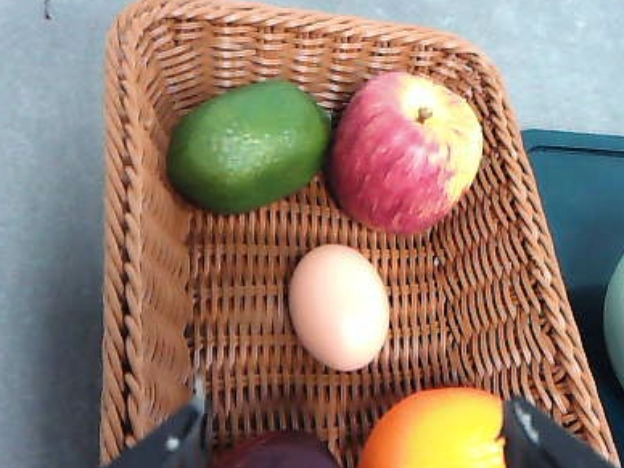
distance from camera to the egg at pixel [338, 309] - 12.2 inches
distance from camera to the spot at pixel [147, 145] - 12.7 inches
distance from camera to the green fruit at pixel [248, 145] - 12.6 inches
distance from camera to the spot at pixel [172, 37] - 13.9 inches
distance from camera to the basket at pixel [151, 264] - 11.8 inches
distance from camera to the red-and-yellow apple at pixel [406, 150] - 12.7 inches
